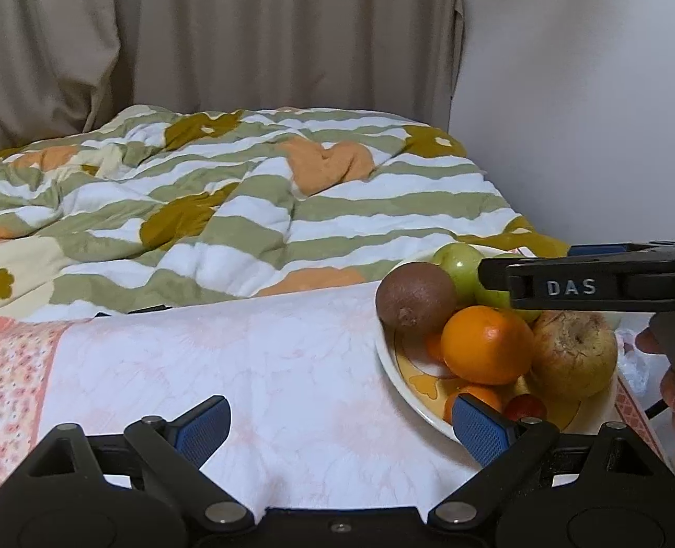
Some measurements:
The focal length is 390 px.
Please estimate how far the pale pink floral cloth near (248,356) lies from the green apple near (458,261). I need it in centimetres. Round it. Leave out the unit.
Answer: 17
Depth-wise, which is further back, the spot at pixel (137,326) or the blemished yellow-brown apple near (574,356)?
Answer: spot at pixel (137,326)
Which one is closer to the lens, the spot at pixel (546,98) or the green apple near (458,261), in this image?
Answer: green apple near (458,261)
